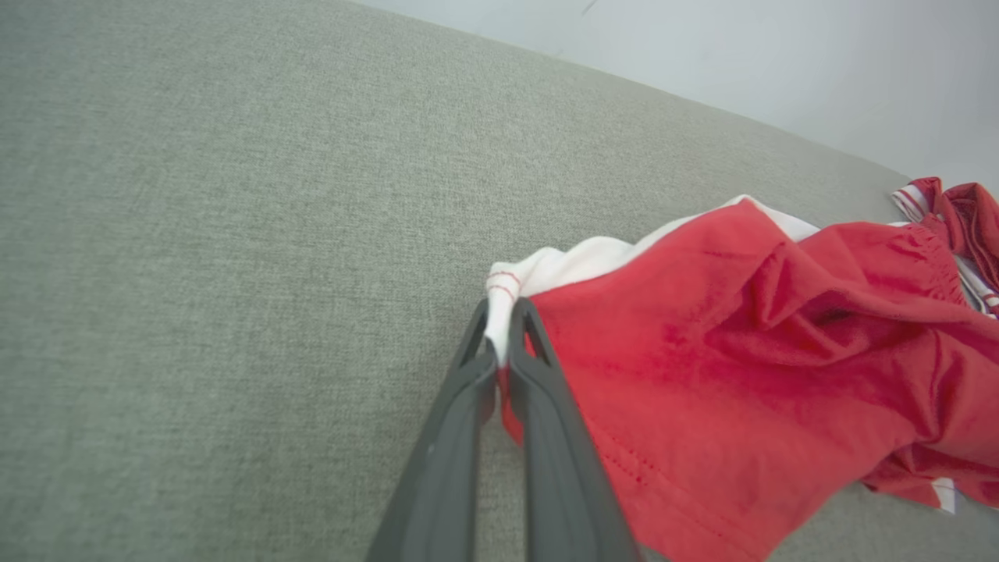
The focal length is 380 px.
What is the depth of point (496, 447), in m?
0.11
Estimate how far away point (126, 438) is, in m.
0.09
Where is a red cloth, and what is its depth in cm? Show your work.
Position in the image: (778, 361)
Endpoints: (740, 204), (813, 512)
Apparent size = √((813 − 740)² + (512 − 204)²) = 317 px
True size ≈ 11.5 cm
Depth = focal length × true size ÷ apparent size = 380 × 11.5 ÷ 317 = 13.8 cm
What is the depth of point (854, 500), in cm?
14.3
